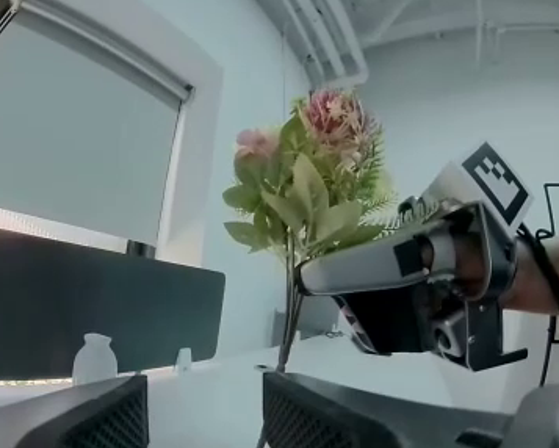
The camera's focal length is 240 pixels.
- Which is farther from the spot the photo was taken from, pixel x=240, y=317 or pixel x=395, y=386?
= pixel x=240, y=317
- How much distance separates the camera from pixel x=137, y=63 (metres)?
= 0.665
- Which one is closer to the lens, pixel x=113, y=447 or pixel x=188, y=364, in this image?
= pixel x=113, y=447
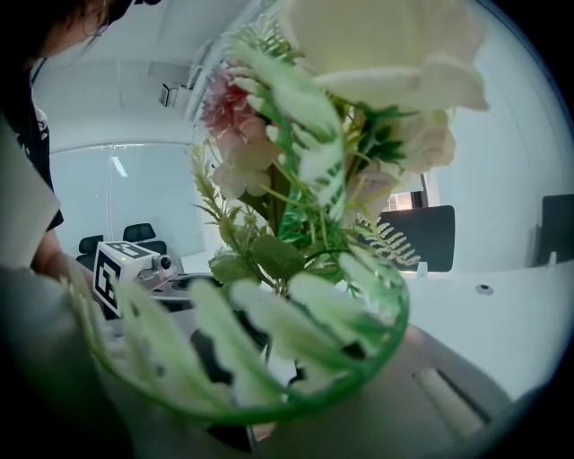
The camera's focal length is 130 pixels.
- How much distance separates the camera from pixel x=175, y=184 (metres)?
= 1.435
